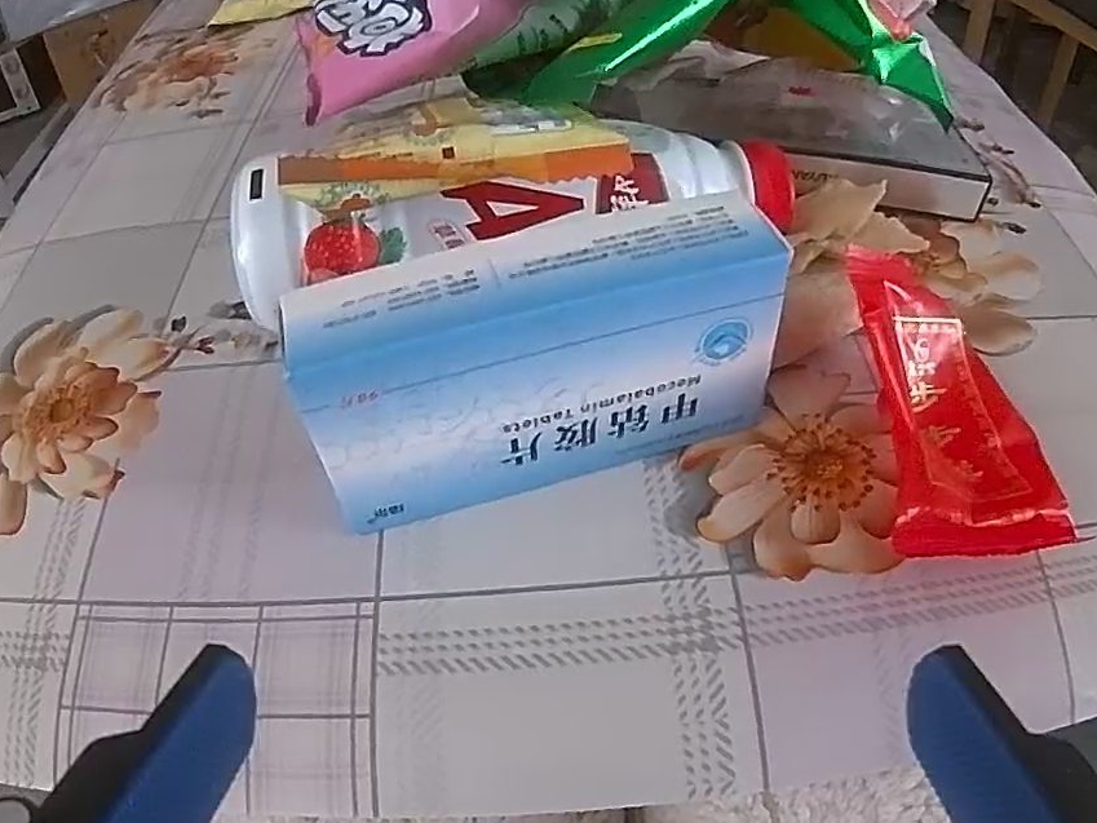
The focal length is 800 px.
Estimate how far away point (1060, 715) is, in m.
0.193
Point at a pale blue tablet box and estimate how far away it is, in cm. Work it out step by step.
Pixel: (459, 377)
Opposite edges: (304, 419), (783, 289)
Size in the image = sqrt((783 - 304)^2 + (419 - 289)^2) = 496 px
True size: about 12.9 cm
Depth = focal length * true size / size in the image = 800 * 12.9 / 496 = 20.8 cm
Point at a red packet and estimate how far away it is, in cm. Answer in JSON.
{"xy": [976, 482], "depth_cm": 21.7}
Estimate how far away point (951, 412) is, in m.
0.234
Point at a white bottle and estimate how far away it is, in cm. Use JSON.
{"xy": [287, 243], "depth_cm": 23.7}
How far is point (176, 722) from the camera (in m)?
0.085
